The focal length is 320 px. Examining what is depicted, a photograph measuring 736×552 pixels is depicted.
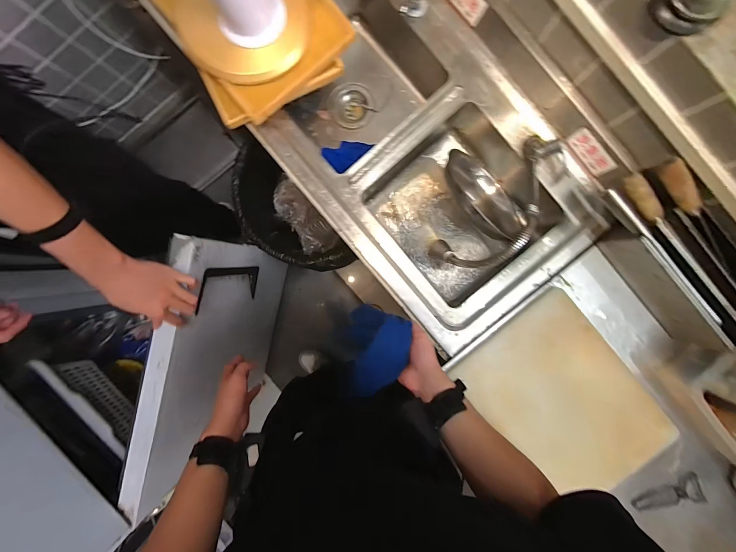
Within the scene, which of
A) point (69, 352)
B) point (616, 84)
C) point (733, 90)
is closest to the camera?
point (733, 90)

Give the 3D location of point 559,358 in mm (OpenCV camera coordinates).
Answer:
(413, 177, 694)

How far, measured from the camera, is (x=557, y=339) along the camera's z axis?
0.690m

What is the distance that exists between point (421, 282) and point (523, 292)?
0.708 feet

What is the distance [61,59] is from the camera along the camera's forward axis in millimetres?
990

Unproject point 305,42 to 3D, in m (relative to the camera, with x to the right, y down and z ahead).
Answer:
(-0.120, -0.451, 0.621)

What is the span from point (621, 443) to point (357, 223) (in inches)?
29.46

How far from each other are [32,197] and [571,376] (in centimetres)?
95.6

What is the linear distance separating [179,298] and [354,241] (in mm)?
343

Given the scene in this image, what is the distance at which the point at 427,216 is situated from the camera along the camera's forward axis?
749 millimetres

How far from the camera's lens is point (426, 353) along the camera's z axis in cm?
51.5

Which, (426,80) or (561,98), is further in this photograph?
(426,80)

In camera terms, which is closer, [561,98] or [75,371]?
[561,98]

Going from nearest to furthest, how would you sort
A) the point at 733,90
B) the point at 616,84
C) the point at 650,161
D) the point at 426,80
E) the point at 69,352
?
the point at 733,90 → the point at 616,84 → the point at 650,161 → the point at 426,80 → the point at 69,352

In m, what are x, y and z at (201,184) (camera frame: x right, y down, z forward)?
(-0.752, -0.414, 1.453)

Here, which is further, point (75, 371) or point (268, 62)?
point (75, 371)

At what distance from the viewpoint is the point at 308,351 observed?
4.768 ft

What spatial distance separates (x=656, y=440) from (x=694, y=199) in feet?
1.694

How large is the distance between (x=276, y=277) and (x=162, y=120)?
850 mm

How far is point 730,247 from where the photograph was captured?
55.6 cm

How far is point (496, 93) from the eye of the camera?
25.19 inches

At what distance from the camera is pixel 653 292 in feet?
2.085

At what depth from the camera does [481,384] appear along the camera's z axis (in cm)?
68.8
